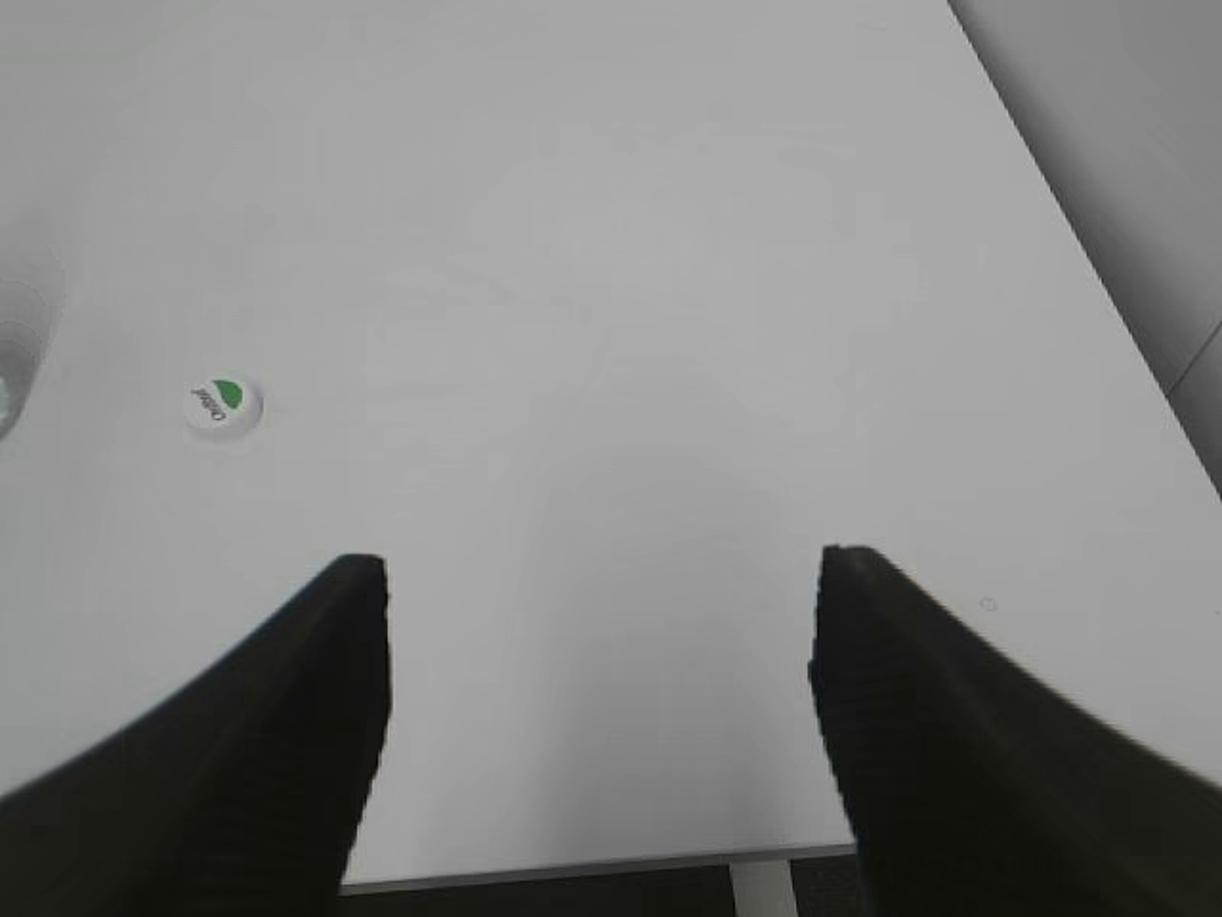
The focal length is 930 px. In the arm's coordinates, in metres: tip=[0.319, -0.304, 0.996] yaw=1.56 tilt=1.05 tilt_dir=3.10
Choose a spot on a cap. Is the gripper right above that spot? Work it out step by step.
Cap: at (226, 404)
Spot straight below the gripper: (558, 909)
Gap right in the image ~ -0.146 m
Gap up in the image ~ 0.199 m
Image right, in the arm's axes = (cos(yaw), sin(yaw)) = (cos(1.56), sin(1.56)) = (0.011, 1.000)
Image up, in the arm's axes = (-sin(yaw), cos(yaw)) = (-1.000, 0.011)
Move = gap right * image right + gap up * image up = -0.146 * (0.011, 1.000) + 0.199 * (-1.000, 0.011) = (-0.201, -0.144) m
New position = tip + move = (0.319, -0.304) + (-0.201, -0.144) = (0.118, -0.448) m
Distance to move = sqrt((-0.201)**2 + (-0.144)**2) = 0.247 m
Lined up (within 0.02 m)? 0.247 >= 0.02, so no
